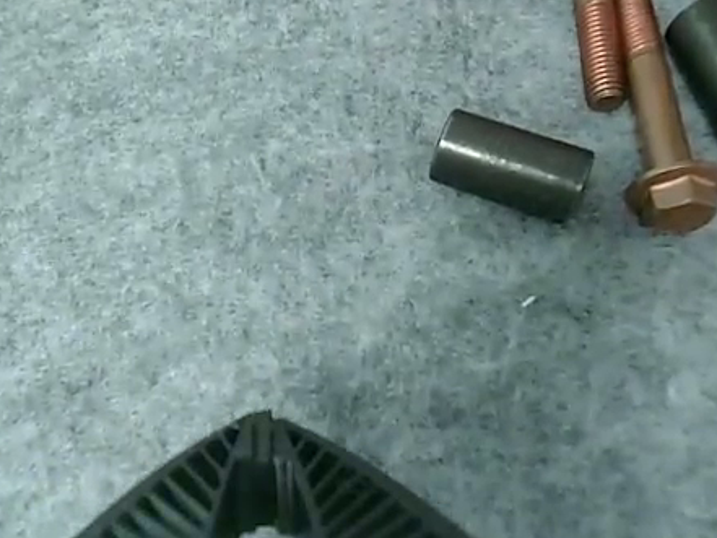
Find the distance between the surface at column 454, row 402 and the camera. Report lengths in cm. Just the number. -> 16.5
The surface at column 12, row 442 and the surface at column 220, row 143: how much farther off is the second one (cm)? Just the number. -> 3.0
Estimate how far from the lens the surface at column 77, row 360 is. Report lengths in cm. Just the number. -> 17.2
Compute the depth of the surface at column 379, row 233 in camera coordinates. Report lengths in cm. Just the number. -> 18.2
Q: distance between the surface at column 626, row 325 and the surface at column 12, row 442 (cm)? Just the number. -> 14.4
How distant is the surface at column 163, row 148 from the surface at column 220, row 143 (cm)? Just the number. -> 1.5
